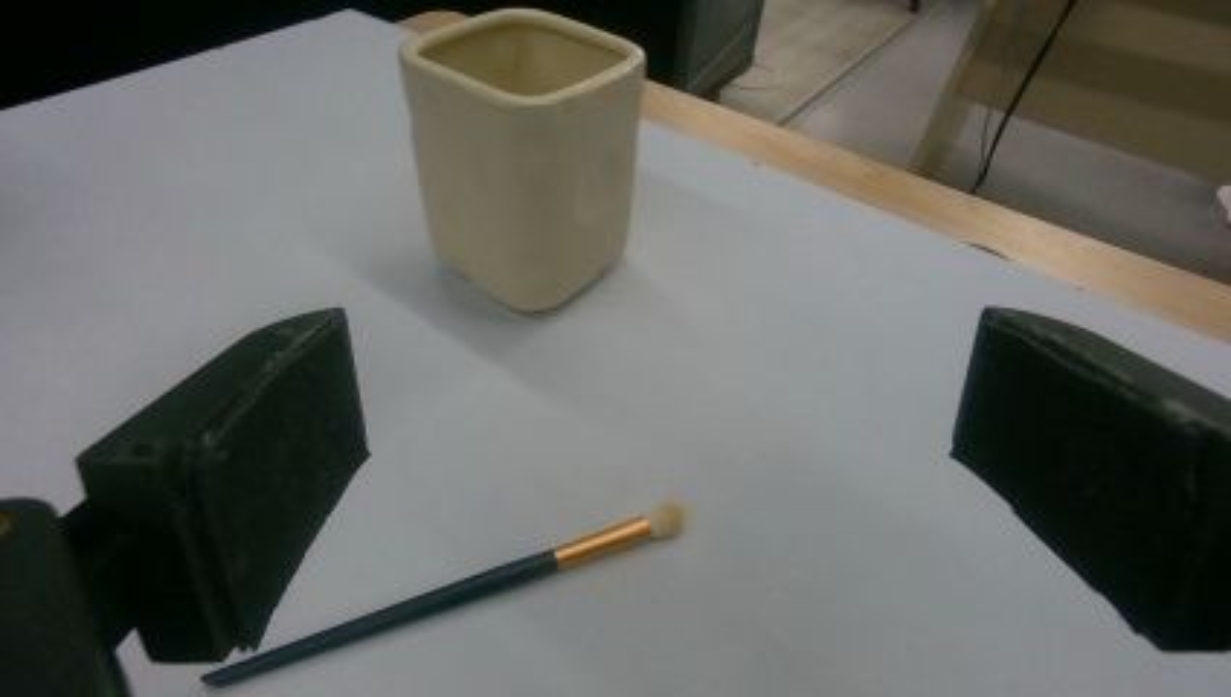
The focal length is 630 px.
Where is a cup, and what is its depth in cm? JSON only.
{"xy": [524, 79], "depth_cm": 30.3}
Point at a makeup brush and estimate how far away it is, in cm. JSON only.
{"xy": [660, 524], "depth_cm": 22.6}
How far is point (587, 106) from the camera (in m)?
0.239
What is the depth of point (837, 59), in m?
2.394
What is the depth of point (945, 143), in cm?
167.8
